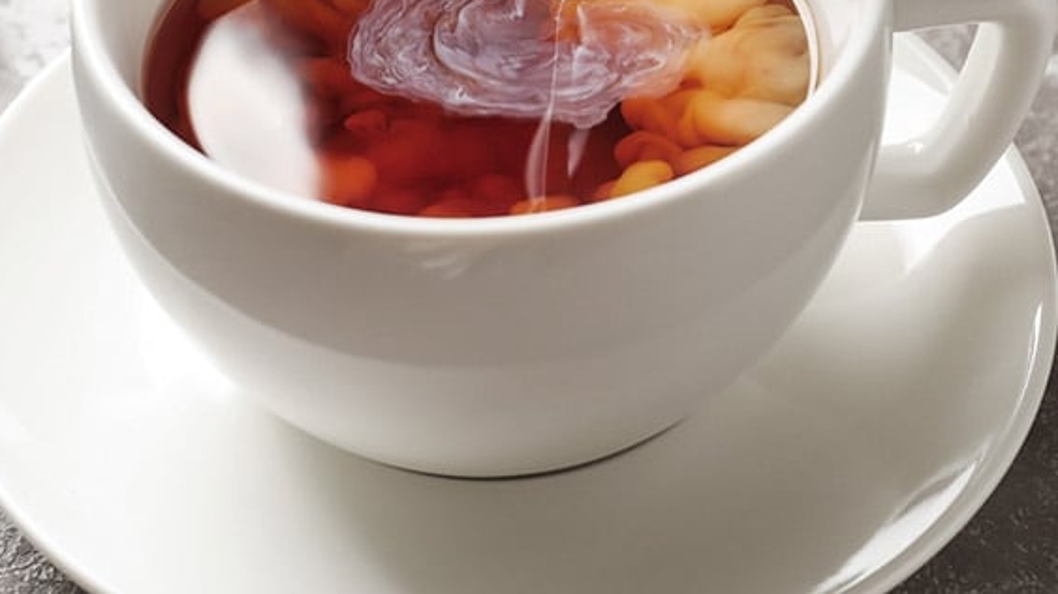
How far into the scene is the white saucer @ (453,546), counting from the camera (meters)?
Looks like 0.419 meters.
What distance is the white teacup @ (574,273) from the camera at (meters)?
It's 0.395 meters away.
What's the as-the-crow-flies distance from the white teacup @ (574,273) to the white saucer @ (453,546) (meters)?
That's roughly 0.045 meters.
